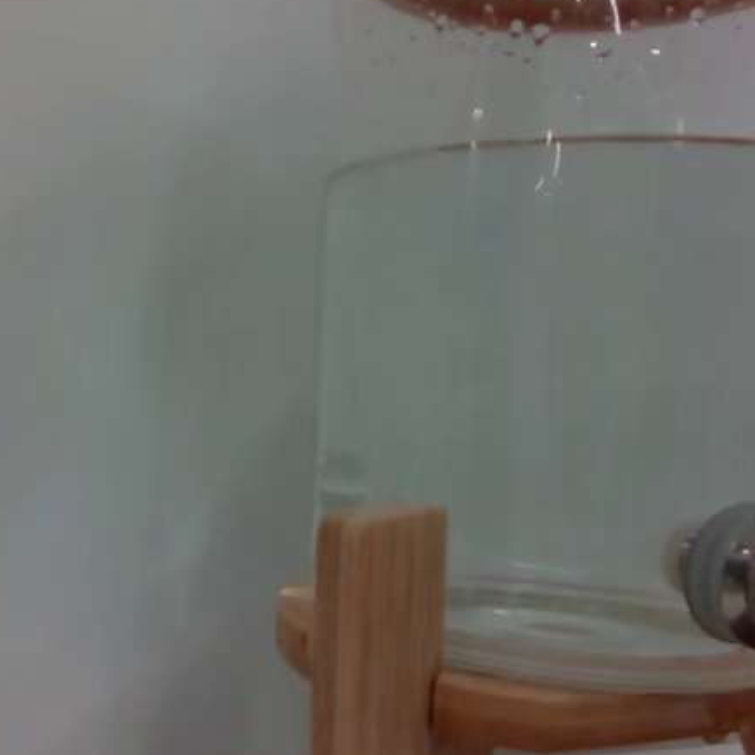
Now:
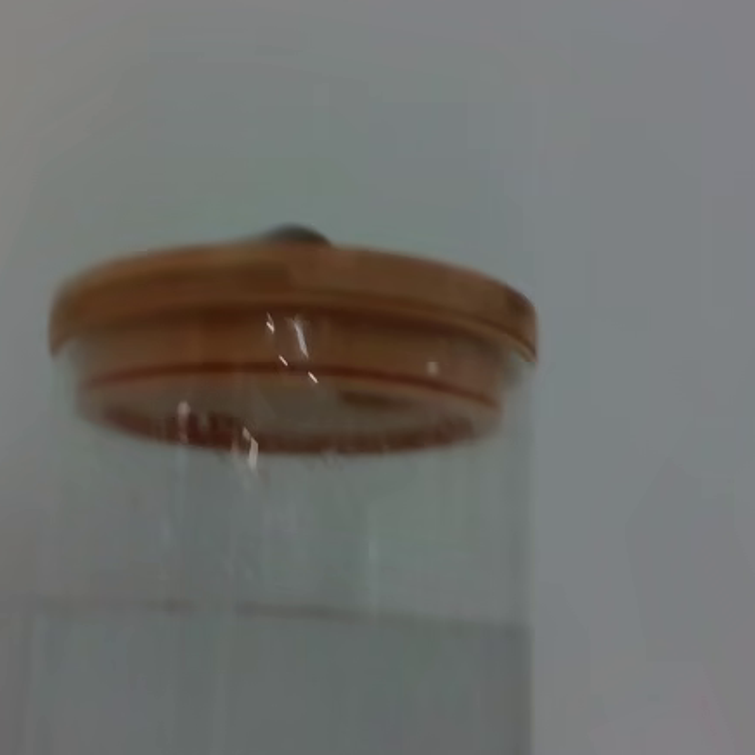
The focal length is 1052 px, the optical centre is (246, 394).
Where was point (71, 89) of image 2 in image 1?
out of view
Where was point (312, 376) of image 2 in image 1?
out of view
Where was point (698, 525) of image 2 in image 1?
out of view
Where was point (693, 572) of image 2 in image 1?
out of view
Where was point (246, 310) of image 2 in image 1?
out of view
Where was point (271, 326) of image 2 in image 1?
out of view
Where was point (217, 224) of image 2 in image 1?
out of view
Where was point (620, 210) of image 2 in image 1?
out of view
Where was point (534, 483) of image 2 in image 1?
out of view
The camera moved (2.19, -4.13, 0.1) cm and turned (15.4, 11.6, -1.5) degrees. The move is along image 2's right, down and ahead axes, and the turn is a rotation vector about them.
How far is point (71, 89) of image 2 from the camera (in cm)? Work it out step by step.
Match in image 1: out of view, so can't triangulate
Estimated depth: about 46.6 cm
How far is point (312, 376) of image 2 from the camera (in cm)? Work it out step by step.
Match in image 1: out of view, so can't triangulate
Estimated depth: about 30.3 cm
